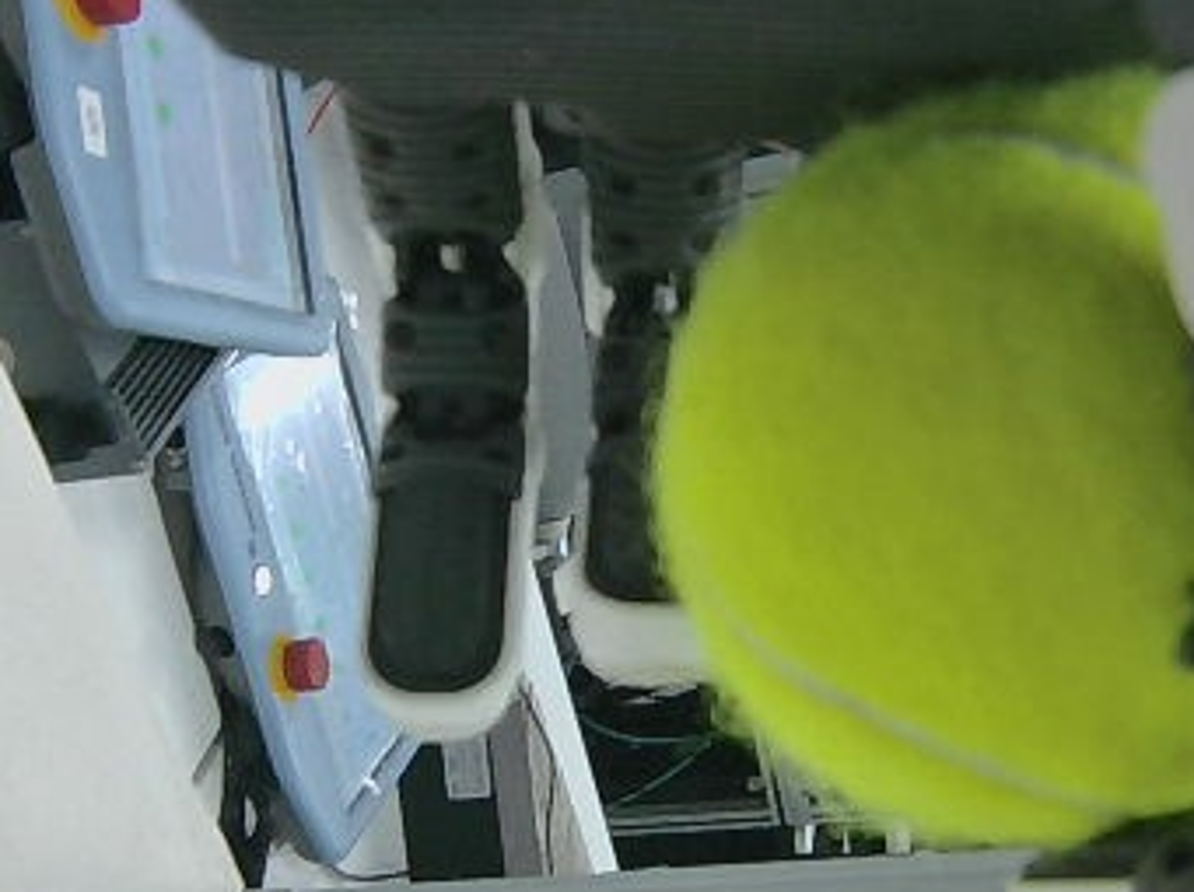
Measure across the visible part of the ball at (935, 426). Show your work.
True size ~ 5.0 cm
Endpoints: (866, 132), (1034, 843)
Apparent size = sqrt((1034 - 866)**2 + (843 - 132)**2) = 731 px
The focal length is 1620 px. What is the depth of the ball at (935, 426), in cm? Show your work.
Depth = focal length * true size / apparent size = 1620 * 5.0 / 731 = 11.1 cm
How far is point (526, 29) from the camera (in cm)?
9.2
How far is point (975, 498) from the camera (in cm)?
10.4
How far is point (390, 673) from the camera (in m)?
0.165
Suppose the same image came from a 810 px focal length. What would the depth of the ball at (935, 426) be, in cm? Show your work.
Depth = focal length * true size / apparent size = 810 * 5.0 / 731 = 5.5 cm
